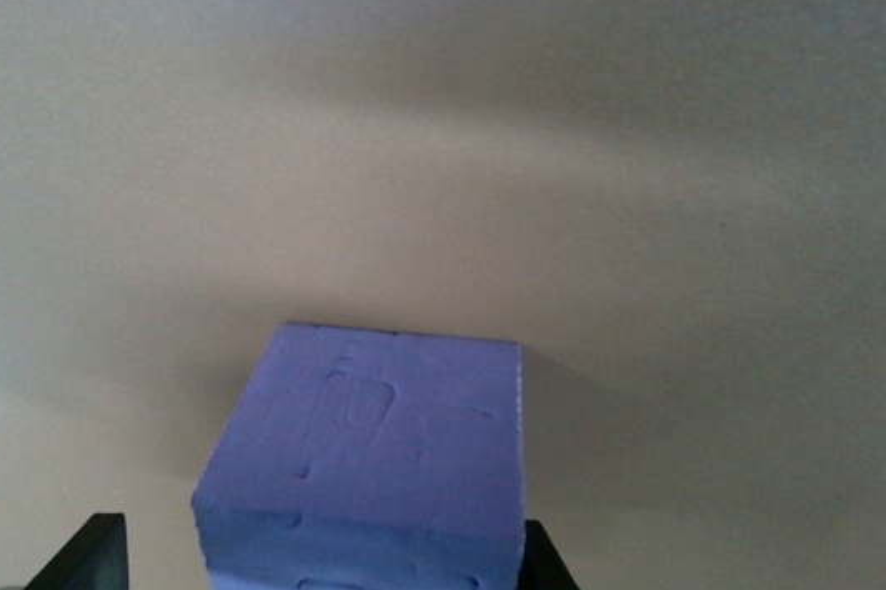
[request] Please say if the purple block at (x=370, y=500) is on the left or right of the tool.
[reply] Right.
